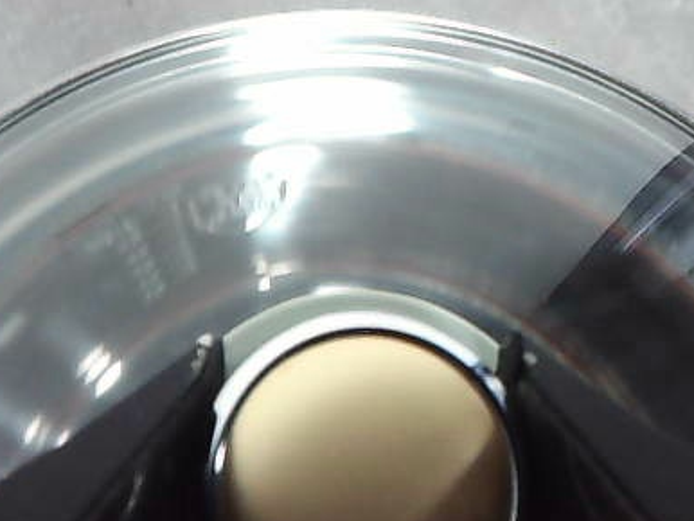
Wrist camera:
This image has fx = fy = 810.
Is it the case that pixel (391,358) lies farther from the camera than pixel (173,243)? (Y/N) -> N
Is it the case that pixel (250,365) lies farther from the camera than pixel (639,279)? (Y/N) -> N
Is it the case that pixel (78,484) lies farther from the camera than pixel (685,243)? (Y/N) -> N
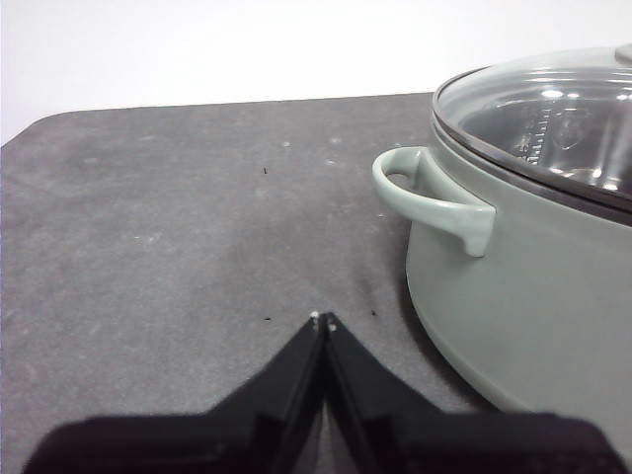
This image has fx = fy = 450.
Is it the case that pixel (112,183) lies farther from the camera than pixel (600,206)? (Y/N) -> Y
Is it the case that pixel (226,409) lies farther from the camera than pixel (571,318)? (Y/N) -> N
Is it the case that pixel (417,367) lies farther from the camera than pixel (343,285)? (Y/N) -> N
